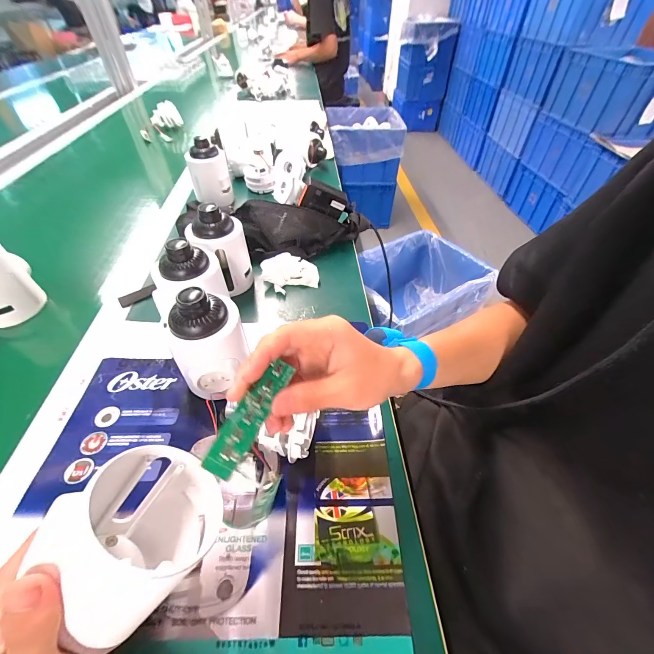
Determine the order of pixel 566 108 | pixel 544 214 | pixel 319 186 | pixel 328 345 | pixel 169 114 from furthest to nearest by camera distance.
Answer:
pixel 544 214 > pixel 566 108 > pixel 169 114 > pixel 319 186 > pixel 328 345

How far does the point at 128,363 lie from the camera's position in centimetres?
37.9

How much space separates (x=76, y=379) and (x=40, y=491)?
0.401 ft

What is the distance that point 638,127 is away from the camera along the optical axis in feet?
4.784

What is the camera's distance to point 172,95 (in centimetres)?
135.7

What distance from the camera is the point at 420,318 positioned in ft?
3.792

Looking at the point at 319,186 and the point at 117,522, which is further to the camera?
the point at 319,186

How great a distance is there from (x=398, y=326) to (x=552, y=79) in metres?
1.791

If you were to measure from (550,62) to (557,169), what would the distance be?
0.543m

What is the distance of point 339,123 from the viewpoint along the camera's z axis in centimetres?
200.4

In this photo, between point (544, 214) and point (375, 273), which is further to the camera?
point (544, 214)

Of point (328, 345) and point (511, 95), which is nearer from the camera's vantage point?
point (328, 345)

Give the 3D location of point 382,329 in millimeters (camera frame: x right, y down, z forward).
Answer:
(54, 2, 305)

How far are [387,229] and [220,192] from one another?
1.889 meters

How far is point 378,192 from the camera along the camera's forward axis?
203.4 cm

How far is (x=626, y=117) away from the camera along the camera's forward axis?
56.42 inches

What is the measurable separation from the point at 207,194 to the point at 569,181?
2.026 meters

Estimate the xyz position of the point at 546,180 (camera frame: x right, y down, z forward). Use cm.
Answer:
(134.4, -90.0, 192.2)

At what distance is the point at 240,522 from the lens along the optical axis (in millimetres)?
269

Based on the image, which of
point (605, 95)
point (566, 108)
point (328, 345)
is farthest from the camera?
point (566, 108)

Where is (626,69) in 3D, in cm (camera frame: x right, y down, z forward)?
(126.2, -108.7, 132.3)

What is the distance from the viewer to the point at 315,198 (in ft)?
1.799

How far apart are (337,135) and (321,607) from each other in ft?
6.457
